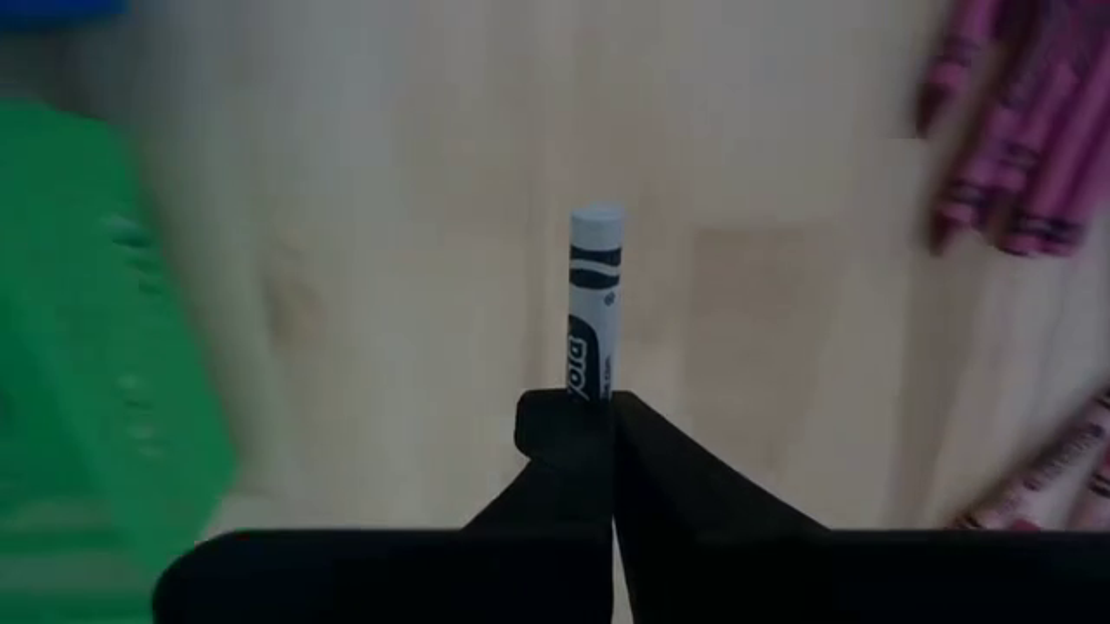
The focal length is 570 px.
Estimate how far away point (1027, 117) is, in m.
0.15
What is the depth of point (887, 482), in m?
0.20
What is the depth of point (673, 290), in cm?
17.8
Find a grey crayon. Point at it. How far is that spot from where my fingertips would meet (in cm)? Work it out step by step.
Where the fingertips would meet: at (616, 410), depth ≈ 10.9 cm
Grey crayon: at (592, 304), depth ≈ 9.1 cm
Forward = object depth - fingertip depth = 9.1 - 10.9 = -1.8 cm
Right of the fingertips ≈ -0.6 cm
Down from the fingertips ≈ -2.0 cm
Straight-line distance = √(forward² + right² + down²) = √((-1.8)² + (-0.6)² + (-2.0)²) = 2.8 cm
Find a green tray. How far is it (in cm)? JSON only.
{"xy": [87, 312], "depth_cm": 14.5}
